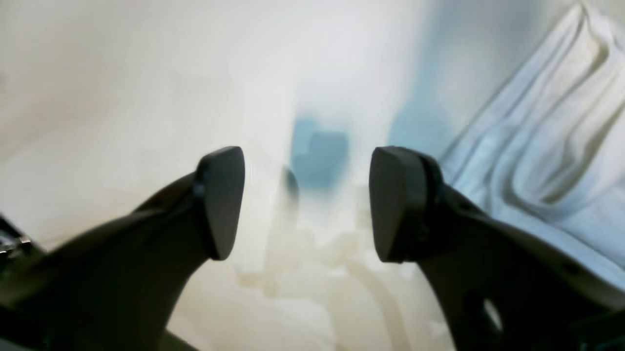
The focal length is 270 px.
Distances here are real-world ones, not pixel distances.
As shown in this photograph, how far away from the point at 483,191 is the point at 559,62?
2.92 inches

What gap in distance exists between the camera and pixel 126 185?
198 mm

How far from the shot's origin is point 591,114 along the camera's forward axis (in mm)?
134

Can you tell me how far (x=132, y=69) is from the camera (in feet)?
0.572

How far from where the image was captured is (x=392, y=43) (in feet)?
0.472

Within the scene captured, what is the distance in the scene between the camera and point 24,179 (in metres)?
0.214

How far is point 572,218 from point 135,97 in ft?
0.913

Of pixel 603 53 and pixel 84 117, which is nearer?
pixel 603 53

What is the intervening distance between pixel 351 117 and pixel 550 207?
0.400 feet

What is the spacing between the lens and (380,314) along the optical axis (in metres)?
0.182

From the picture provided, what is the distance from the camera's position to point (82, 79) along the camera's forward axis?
0.183 metres

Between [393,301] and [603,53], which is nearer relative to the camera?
[603,53]

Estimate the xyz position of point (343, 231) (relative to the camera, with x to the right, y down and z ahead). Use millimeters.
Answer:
(17, 35, 175)

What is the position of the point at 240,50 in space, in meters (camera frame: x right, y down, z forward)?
(-0.046, -0.077, 0.159)

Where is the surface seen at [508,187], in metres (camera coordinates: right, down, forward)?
(0.107, 0.005, 0.149)

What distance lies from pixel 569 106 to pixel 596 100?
0.041 ft

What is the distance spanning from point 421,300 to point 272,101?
16.1 cm

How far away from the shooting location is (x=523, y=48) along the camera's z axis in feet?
0.437

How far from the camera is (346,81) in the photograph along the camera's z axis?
153mm

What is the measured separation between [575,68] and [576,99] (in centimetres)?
1.6

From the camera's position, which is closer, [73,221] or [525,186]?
[525,186]
